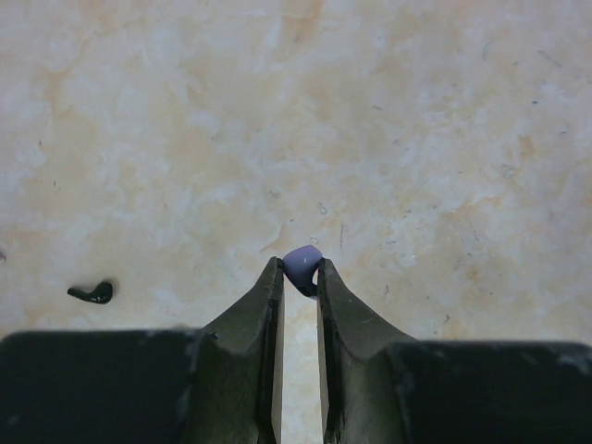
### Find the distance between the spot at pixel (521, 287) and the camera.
about 0.289 m

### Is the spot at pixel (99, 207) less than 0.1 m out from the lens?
no

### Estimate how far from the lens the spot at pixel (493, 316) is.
about 0.287 m

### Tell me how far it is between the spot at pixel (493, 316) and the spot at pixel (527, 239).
about 0.069 m

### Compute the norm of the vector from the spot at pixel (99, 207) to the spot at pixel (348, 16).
about 0.242 m

